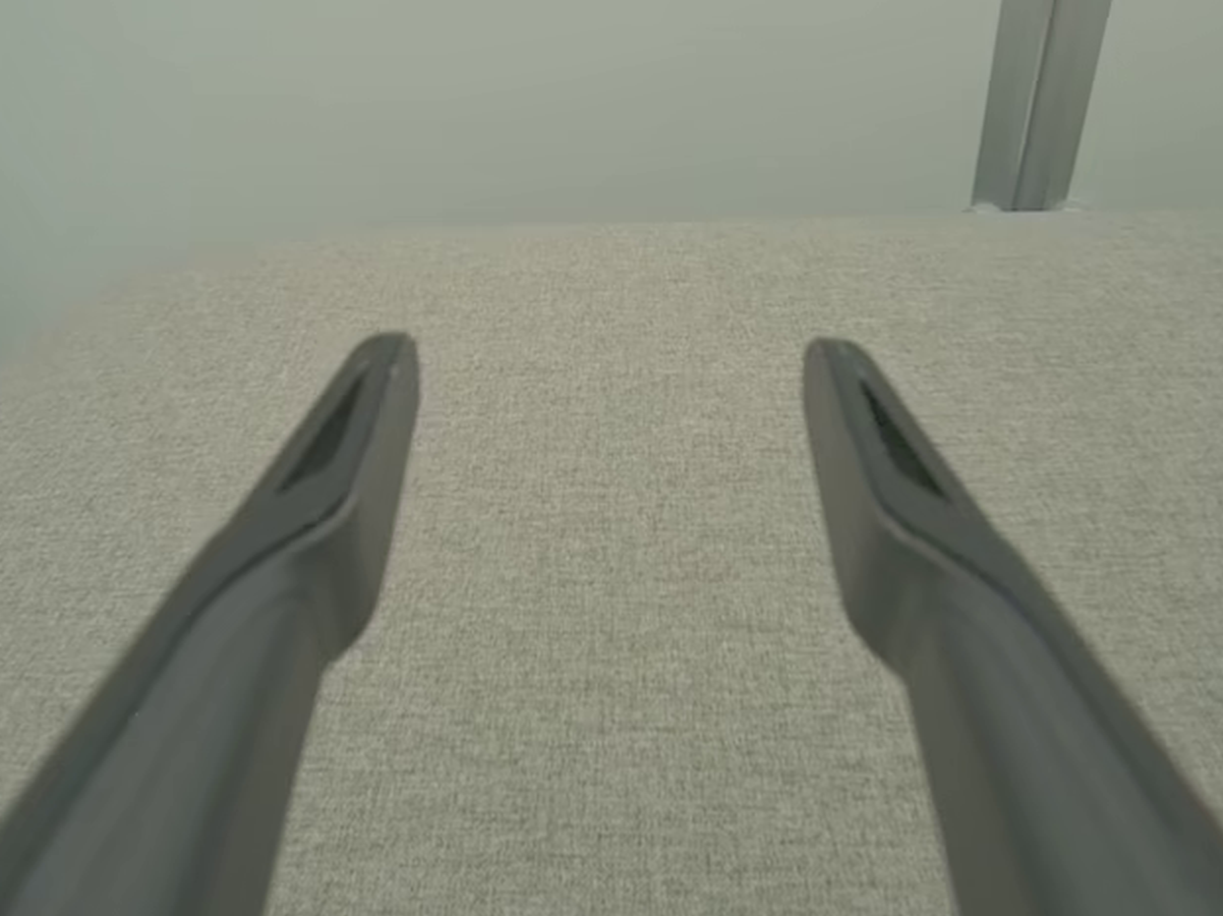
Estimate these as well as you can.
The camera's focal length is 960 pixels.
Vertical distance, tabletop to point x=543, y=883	0 millimeters.
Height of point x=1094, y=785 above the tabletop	141 millimeters.
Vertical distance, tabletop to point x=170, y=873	147 millimeters.
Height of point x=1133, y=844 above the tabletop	141 millimeters.
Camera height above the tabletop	203 millimeters.
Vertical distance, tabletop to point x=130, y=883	148 millimeters.
